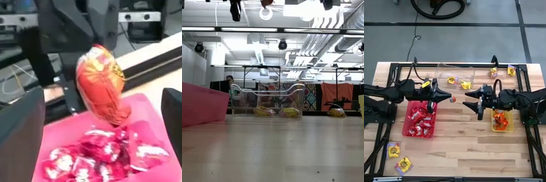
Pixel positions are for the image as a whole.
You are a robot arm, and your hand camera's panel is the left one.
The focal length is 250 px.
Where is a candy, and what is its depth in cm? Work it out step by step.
Location: (100, 88)
Endpoints: (86, 53), (122, 124)
Size in pixels = √((122 - 86)² + (124 - 53)²) = 80 px
Actual size ≈ 5.6 cm
Depth = focal length × actual size / size in pixels = 250 × 5.6 / 80 = 17.5 cm
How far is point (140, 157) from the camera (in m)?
0.425
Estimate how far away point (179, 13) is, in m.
3.136
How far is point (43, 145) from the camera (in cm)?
52.0
